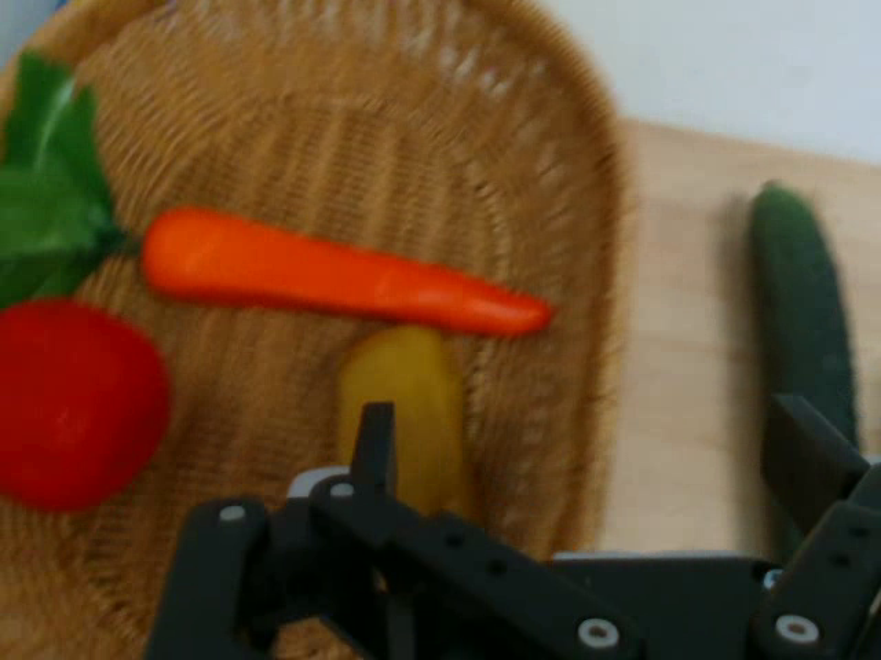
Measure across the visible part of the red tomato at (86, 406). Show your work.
Real size ≈ 7.7 cm
Edge pixels: (86, 305), (86, 509)
Apparent size = 509 - 305 = 204 px
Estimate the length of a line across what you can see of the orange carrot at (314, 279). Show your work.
Real size ≈ 17.3 cm
Edge pixels: (144, 245), (546, 326)
Apparent size = √((546 - 144)² + (326 - 245)²) = 410 px
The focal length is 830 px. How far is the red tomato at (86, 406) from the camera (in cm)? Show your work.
Depth = focal length × real size / apparent size = 830 × 7.7 / 204 = 31.3 cm
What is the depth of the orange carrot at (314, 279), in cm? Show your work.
Depth = focal length × real size / apparent size = 830 × 17.3 / 410 = 35.0 cm
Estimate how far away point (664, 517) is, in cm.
35.5
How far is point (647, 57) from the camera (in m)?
0.441
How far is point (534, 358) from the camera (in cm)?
36.4
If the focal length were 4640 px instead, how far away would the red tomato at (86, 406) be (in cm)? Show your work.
Depth = focal length × real size / apparent size = 4640 × 7.7 / 204 = 175.1 cm
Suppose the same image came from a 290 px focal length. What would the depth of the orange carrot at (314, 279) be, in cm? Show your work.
Depth = focal length × real size / apparent size = 290 × 17.3 / 410 = 12.2 cm
